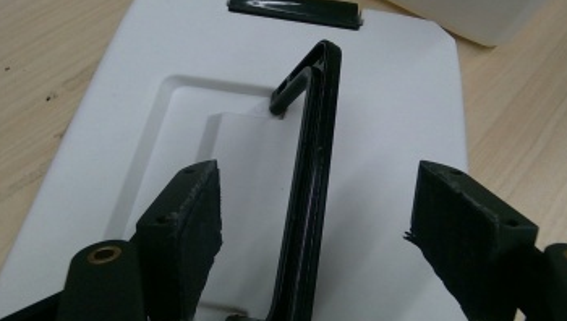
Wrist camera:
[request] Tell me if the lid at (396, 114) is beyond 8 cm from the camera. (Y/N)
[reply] Y
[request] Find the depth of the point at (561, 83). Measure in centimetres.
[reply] 20.5 cm
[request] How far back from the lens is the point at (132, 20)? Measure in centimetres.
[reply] 18.0 cm
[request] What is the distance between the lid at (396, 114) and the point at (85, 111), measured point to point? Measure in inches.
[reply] 5.6 in
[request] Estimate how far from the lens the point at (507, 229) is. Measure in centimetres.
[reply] 6.8 cm
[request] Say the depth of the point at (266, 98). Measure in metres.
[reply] 0.168 m
